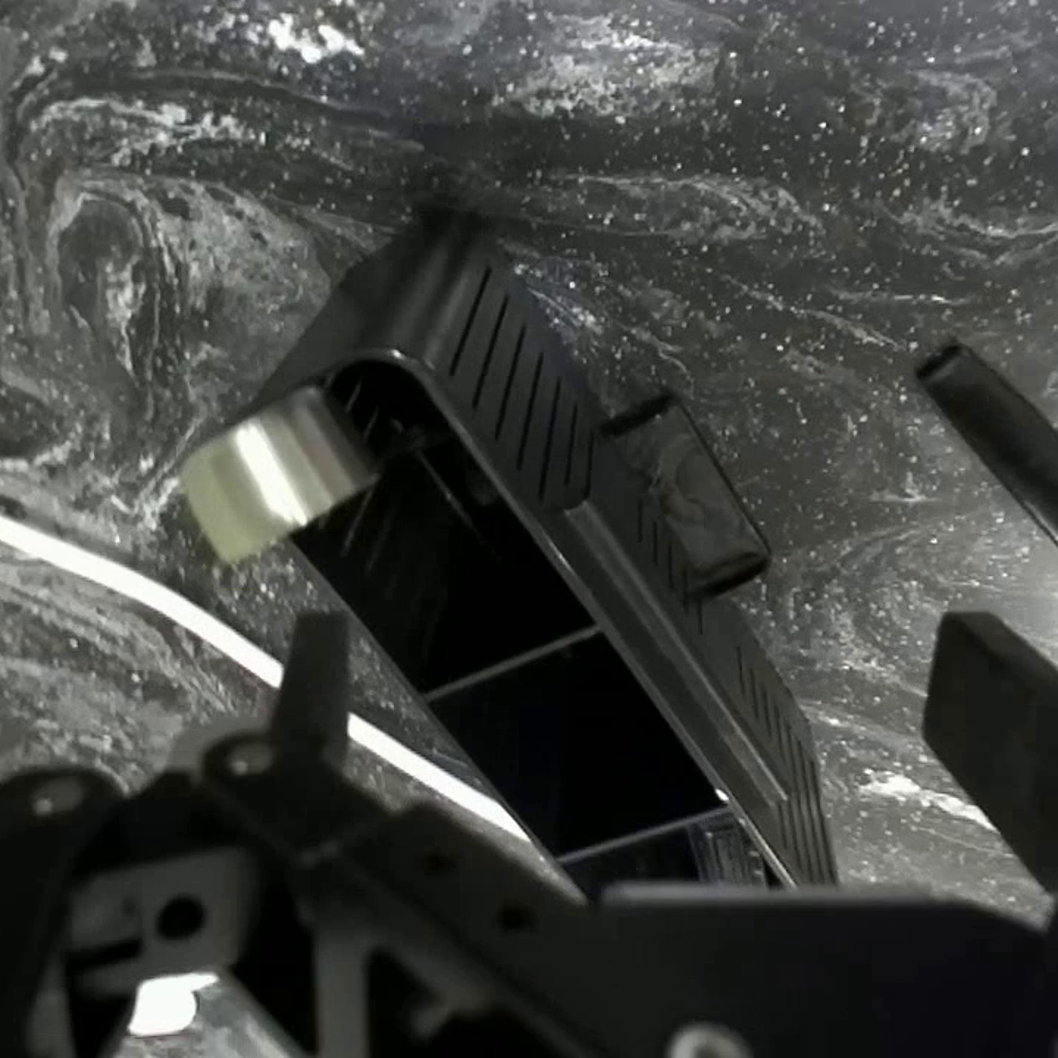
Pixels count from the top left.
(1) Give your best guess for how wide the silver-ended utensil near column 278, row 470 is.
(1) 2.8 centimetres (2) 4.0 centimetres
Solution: 2
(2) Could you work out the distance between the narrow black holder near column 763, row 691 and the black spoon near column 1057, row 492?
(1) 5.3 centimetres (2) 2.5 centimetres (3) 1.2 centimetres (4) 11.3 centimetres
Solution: 4
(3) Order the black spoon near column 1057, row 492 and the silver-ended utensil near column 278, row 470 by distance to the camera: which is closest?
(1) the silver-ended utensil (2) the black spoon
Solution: 1
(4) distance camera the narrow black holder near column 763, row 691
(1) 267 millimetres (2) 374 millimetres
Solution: 2
